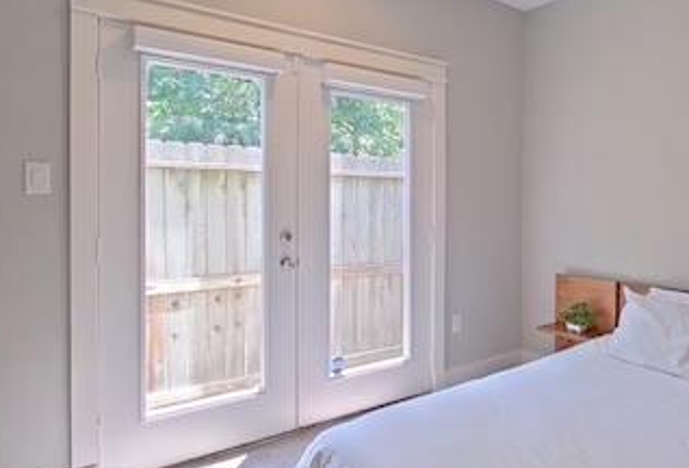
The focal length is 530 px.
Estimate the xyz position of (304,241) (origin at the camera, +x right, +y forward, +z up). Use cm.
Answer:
(-18, 288, -3)

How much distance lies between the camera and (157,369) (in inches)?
102

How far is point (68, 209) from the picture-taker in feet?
7.66

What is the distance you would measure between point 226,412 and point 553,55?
2.99 meters

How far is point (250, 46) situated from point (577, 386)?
7.14ft

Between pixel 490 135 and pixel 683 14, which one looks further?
pixel 490 135

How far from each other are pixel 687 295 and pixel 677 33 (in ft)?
4.81

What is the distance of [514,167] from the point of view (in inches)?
145

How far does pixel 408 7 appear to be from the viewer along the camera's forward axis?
10.3 feet

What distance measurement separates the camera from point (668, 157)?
2776 millimetres

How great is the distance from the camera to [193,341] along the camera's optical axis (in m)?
2.68

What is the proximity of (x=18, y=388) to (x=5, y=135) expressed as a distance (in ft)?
3.22

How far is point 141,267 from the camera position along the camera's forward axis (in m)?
2.49

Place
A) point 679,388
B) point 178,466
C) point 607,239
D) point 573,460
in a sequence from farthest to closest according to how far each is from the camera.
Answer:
1. point 607,239
2. point 178,466
3. point 679,388
4. point 573,460

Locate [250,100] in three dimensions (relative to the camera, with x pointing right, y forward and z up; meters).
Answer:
(-0.45, 2.72, 0.68)

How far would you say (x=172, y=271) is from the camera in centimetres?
260

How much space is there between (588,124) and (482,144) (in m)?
0.70

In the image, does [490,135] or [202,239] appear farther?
[490,135]

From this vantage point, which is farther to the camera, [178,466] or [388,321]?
[388,321]

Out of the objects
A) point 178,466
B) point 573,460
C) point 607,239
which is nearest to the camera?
point 573,460

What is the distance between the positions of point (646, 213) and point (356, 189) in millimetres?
1726

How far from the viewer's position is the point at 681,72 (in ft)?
8.81

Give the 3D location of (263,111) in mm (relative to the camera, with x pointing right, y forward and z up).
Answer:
(-384, 2746, 631)
